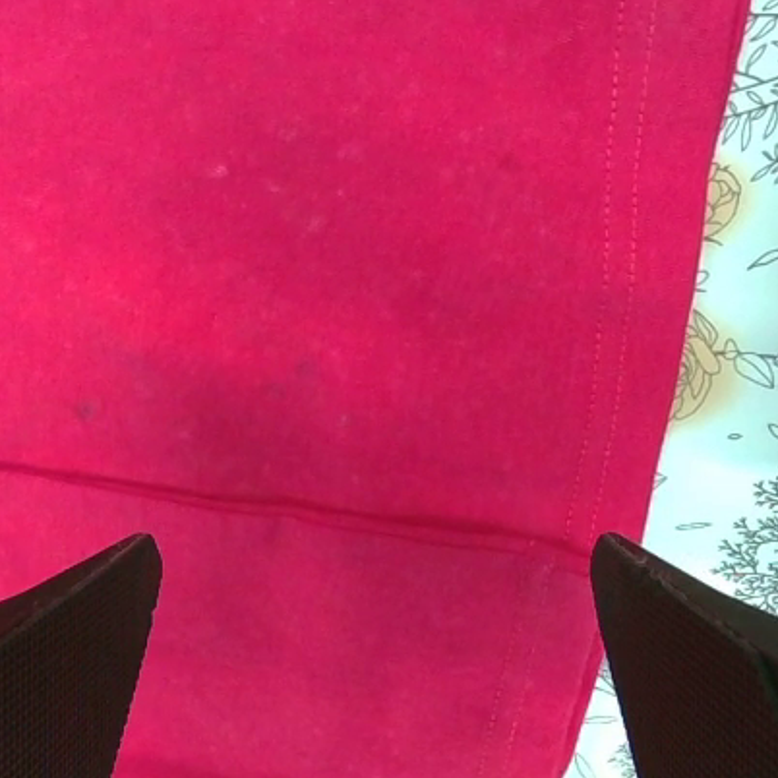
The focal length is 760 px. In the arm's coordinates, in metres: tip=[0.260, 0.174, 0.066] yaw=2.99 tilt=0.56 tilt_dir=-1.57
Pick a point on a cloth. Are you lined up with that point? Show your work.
Cloth: at (287, 279)
Spot straight below the gripper: (395, 463)
Offset right in the picture ≈ -0.026 m
Offset up in the picture ≈ 0.047 m
Picture right, in the arm's axes = (cos(yaw), sin(yaw)) = (cos(2.99), sin(2.99)) = (-0.989, 0.151)
Picture up, in the arm's axes = (-sin(yaw), cos(yaw)) = (-0.151, -0.989)
Move = offset right × picture right + offset up × picture up = -0.026 × (-0.989, 0.151) + 0.047 × (-0.151, -0.989) = (0.019, -0.050) m
New position = tip + move = (0.260, 0.174) + (0.019, -0.050) = (0.279, 0.124) m
Length of the move = √(0.019² + (-0.050)²) = 0.053 m
Lined up (within 0.02 m)? 0.053 ≥ 0.02, so no
